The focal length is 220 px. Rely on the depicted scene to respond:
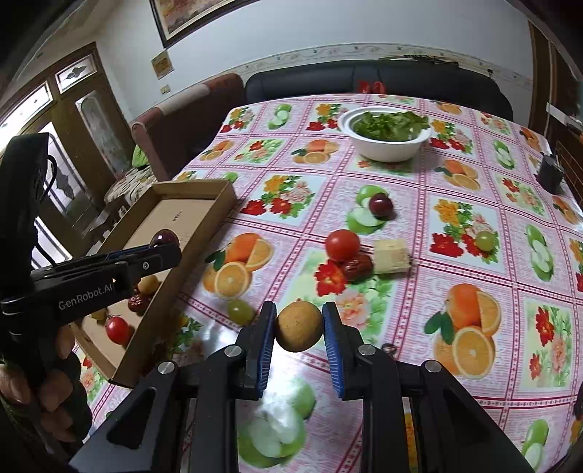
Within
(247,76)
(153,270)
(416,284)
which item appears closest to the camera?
(153,270)

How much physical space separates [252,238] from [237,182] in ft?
0.46

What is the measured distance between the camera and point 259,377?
2.47 inches

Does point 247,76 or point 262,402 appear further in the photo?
point 247,76

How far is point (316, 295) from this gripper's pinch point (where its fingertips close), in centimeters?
7.3

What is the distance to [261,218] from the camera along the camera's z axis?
11.13 inches

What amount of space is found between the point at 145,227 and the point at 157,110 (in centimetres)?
114.1

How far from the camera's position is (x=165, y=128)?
40.63 inches

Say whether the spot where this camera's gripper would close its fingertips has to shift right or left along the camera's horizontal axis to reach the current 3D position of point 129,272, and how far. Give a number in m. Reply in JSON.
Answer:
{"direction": "left", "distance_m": 0.089}

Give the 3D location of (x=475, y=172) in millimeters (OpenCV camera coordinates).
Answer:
(285, -125, 259)

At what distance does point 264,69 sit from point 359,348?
1956 mm

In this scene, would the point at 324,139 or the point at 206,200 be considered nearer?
the point at 206,200

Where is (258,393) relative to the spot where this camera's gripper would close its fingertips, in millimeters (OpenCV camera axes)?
(-13, 8, -70)

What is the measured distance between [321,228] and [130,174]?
2.66 m

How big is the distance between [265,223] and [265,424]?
0.723 feet

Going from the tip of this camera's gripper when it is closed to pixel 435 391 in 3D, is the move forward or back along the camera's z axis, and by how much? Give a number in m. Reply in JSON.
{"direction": "back", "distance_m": 0.080}

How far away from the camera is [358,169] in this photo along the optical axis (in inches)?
12.02

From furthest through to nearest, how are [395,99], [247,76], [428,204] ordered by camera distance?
[247,76], [395,99], [428,204]

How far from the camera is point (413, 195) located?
0.829 ft

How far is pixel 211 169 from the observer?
0.40 meters

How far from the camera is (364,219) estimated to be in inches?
9.66

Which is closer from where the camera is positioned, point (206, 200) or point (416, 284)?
point (416, 284)

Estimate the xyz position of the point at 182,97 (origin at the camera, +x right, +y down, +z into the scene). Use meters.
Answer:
(-0.745, -0.989, 1.055)

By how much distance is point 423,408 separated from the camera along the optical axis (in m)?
0.05

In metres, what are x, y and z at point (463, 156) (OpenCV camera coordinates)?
(0.290, -0.163, 0.287)

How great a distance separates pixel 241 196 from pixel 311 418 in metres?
0.30

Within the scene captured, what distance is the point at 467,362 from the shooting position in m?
0.12
